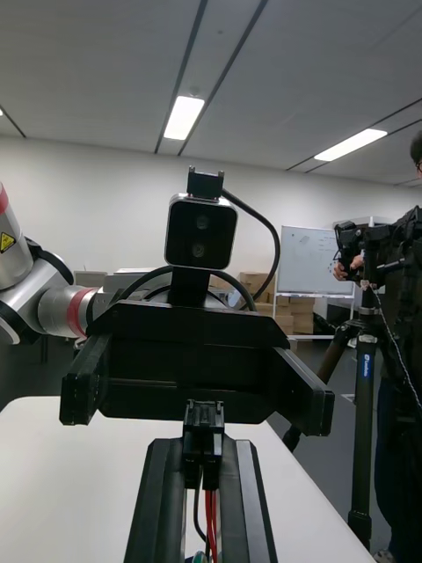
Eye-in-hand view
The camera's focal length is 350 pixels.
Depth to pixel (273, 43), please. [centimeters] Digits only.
294.5
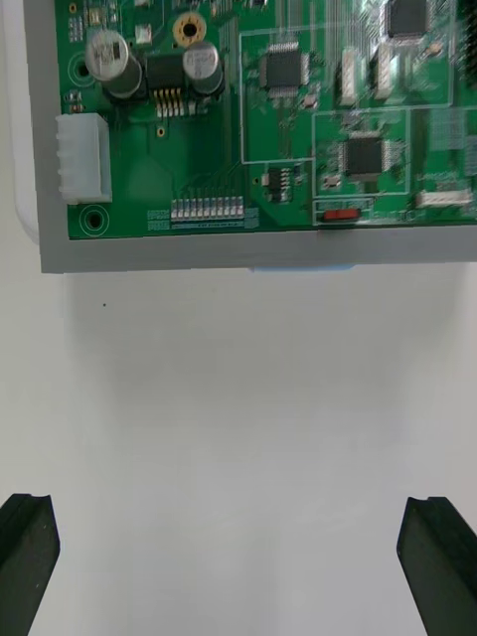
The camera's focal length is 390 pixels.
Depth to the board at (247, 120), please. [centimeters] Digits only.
11.2
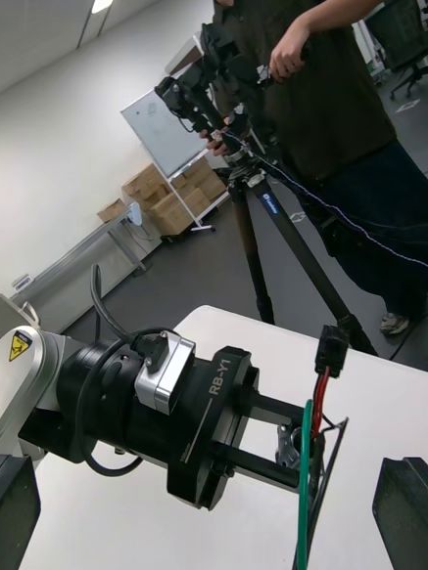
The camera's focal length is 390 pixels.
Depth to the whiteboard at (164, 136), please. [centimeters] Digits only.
478.7
